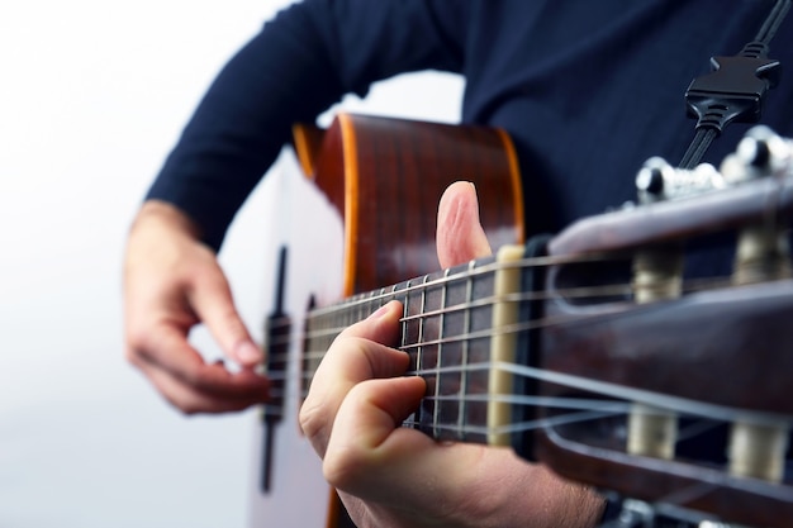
How long is it, the fret located at (476, 352)? Roughly is fine. Answer: 50 mm
Find the distance between the fret located at (476, 352) and the camera. Roughly is fine. Answer: 410 mm
